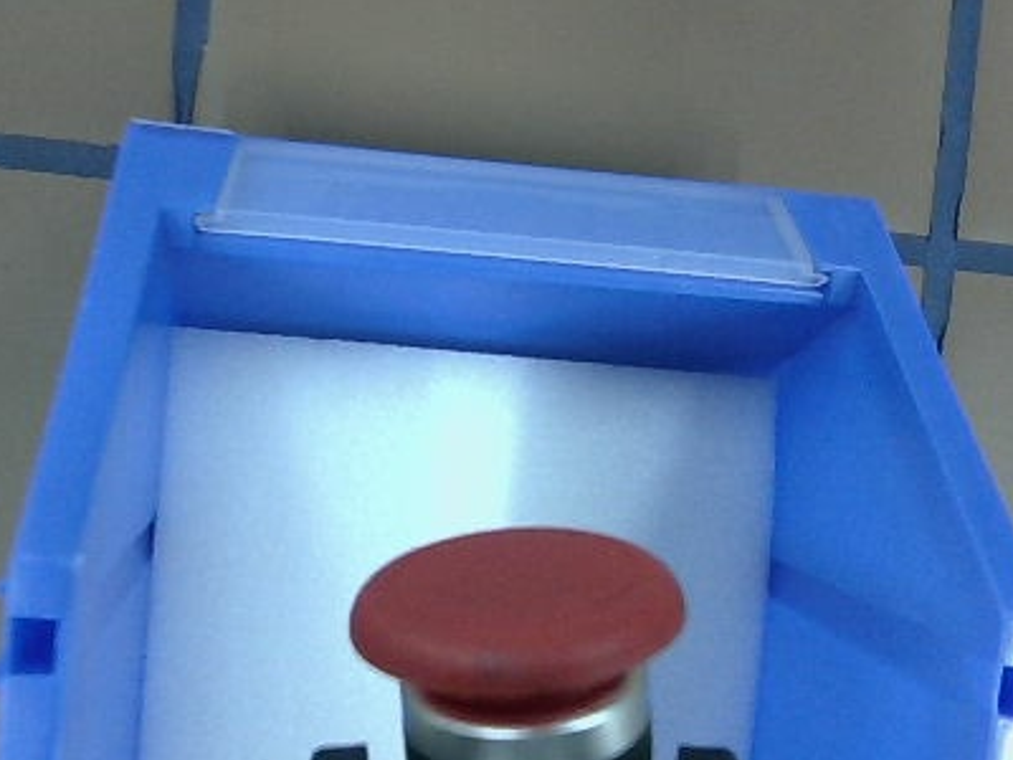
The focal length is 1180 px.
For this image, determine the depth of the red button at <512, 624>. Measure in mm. 140 mm, roughly.
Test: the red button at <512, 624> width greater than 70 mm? No
